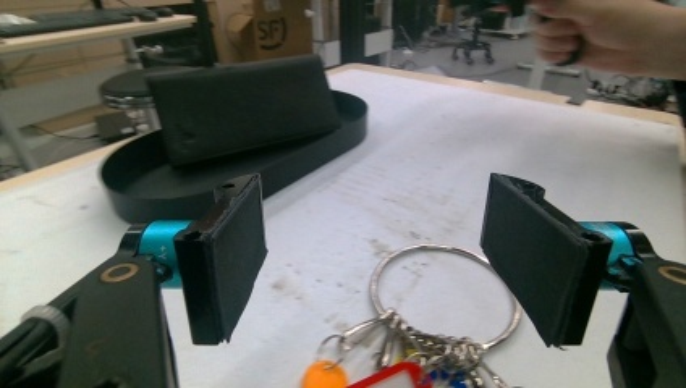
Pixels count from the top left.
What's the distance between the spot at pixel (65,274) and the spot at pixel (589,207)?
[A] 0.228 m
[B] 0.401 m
[B] 0.401 m
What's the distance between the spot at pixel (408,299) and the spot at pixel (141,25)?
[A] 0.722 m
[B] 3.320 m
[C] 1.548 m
[C] 1.548 m
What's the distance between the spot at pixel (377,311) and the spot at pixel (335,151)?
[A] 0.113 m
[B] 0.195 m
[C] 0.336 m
[B] 0.195 m
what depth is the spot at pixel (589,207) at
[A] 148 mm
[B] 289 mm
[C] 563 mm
[B] 289 mm
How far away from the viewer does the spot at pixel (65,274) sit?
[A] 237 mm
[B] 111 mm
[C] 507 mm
[A] 237 mm
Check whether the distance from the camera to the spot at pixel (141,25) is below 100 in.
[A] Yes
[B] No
[A] Yes
